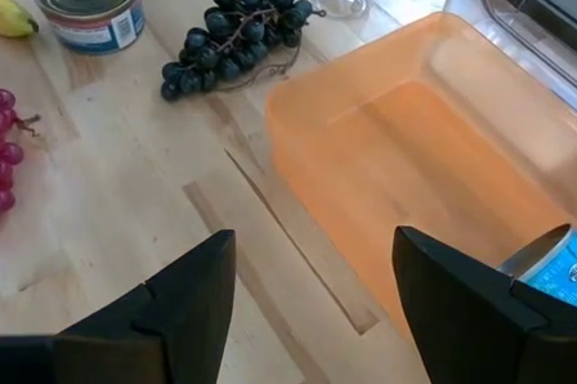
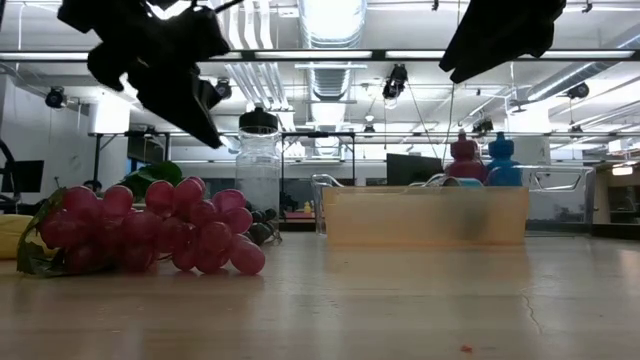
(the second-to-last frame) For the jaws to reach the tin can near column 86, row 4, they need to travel 172 mm left, 69 mm up and 273 mm forward.
